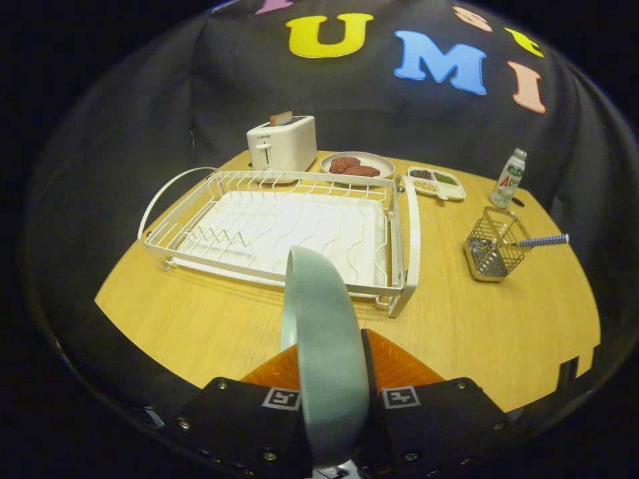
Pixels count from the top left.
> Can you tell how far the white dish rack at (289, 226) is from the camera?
Estimated at 39.7 cm.
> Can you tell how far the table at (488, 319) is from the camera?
Estimated at 21.2 cm.
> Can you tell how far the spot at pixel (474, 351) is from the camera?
Estimated at 18.0 cm.
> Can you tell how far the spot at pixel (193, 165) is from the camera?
Estimated at 88.8 cm.
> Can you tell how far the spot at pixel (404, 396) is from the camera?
Estimated at 5.4 cm.
